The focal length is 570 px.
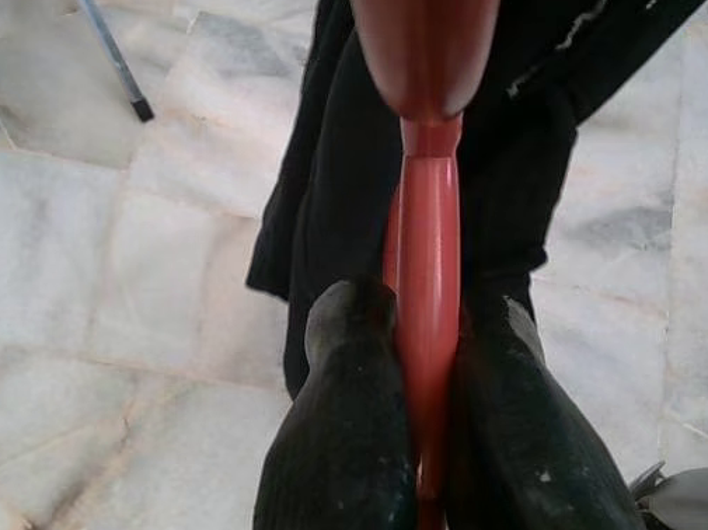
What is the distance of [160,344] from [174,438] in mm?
128

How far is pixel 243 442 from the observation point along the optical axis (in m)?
0.748

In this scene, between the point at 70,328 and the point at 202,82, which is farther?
the point at 202,82

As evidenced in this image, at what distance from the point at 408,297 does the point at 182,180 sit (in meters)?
0.845

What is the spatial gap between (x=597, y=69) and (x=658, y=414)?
767mm

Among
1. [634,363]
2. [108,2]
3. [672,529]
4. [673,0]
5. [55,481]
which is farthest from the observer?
[108,2]

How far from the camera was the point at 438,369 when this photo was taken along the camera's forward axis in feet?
0.245

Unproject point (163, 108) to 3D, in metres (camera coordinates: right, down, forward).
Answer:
(-0.301, -0.247, 0.911)

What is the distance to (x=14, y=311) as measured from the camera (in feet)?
2.545

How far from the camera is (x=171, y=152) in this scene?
34.80 inches

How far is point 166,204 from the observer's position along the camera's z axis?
0.853 meters

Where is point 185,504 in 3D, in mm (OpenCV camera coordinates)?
(-214, 305, 717)

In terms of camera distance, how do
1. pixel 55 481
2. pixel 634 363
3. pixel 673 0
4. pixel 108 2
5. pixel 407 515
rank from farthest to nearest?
pixel 108 2
pixel 634 363
pixel 55 481
pixel 673 0
pixel 407 515

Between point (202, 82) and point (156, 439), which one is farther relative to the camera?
point (202, 82)

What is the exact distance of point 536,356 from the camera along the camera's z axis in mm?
72

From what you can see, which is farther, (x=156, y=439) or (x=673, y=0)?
(x=156, y=439)

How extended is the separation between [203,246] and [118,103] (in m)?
0.281

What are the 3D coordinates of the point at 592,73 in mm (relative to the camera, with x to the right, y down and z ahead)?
(85, -68, 200)

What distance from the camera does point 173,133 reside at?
89.6 centimetres

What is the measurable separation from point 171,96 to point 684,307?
884 mm

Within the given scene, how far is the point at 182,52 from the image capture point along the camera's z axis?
0.952m

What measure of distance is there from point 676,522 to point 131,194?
78.5cm

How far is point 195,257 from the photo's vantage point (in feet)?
2.715
